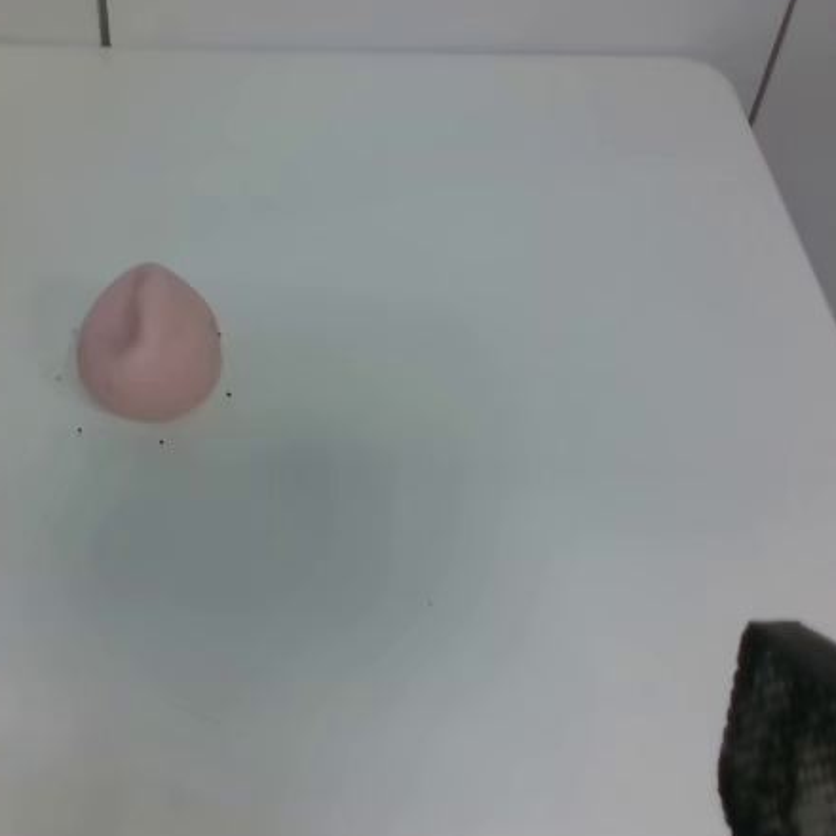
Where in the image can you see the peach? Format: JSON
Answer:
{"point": [151, 342]}
